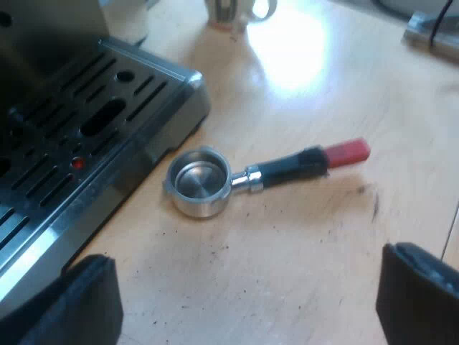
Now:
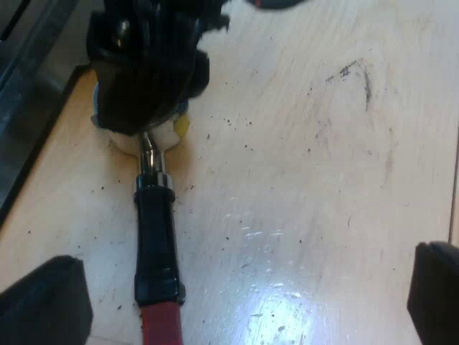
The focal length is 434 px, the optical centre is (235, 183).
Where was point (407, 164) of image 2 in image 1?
hidden
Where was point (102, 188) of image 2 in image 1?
[163, 234]
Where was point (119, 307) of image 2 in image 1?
[155, 322]
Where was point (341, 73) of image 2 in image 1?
[358, 190]
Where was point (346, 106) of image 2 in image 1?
[356, 215]
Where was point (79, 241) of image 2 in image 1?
[138, 267]
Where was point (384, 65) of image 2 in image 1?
[393, 192]
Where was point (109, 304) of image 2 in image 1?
[148, 318]
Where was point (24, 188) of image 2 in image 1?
[110, 222]
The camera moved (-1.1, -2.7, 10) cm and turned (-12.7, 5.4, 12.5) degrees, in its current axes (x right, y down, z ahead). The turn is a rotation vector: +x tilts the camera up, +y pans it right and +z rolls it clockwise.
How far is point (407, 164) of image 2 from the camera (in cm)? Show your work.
In image 1: hidden, so can't triangulate
Depth by eye ≈ 31.1 cm
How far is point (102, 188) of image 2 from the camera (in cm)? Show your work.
In image 1: (163, 234)
Lens distortion: small
Without the rotation = (163, 234) rotated by (12.7, -5.4, -12.5) degrees = (123, 157)
Parallax in y = 157 - 188 = -31 px
Pixels from centre = 157 - 183 = -26 px
Depth = (focal length × move down - pixels from centre × move ahead) / parallax = (434 × (-2.7) - (-26) × 10) / (-31) = (-1171.8 - (-260)) / (-31) = -911.8 / (-31) = 29.4 cm
